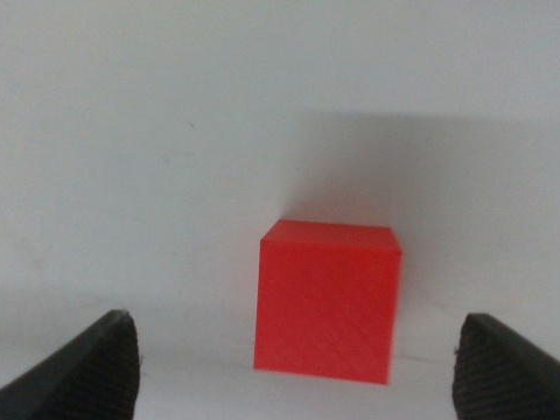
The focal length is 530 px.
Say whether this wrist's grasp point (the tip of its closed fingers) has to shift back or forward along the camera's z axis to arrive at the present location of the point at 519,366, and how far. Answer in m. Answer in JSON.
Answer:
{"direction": "back", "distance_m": 0.026}

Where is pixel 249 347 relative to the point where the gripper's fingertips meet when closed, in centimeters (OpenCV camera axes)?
(-1.9, 3.5, 13.5)

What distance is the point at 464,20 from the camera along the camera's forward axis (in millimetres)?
220

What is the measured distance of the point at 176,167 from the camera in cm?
24.2

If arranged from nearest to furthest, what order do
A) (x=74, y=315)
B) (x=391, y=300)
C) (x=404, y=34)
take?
(x=391, y=300) < (x=404, y=34) < (x=74, y=315)

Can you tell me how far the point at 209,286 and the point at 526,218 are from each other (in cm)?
14.4

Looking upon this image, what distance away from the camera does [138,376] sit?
129mm

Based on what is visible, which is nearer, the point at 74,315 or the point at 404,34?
the point at 404,34

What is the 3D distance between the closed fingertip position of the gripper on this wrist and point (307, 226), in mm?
106

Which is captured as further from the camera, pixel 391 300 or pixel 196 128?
pixel 196 128

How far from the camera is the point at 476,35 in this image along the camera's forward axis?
8.74 inches

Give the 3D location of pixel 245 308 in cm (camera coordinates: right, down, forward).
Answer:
(-1.6, 4.7, 25.0)

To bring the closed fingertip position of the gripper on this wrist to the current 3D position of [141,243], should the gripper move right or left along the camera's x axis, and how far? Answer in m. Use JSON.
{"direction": "left", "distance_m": 0.070}

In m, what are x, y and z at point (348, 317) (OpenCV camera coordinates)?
(0.023, 0.037, 0.181)

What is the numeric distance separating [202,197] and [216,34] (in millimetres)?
72

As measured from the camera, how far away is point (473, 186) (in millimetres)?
230

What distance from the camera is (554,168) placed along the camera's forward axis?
0.227 meters

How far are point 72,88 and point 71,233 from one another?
6.9 cm

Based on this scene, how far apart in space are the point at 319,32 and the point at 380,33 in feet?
0.085

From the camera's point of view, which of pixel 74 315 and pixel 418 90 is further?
pixel 74 315

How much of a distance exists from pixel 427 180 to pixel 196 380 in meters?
0.147

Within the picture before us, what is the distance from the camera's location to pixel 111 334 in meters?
0.102

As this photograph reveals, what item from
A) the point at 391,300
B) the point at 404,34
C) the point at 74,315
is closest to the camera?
the point at 391,300

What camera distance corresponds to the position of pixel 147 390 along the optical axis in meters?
0.266

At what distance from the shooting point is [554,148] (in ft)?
0.741

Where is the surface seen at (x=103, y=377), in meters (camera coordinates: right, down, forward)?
(-0.033, 0.031, 0.098)

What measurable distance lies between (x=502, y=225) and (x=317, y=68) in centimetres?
10.5
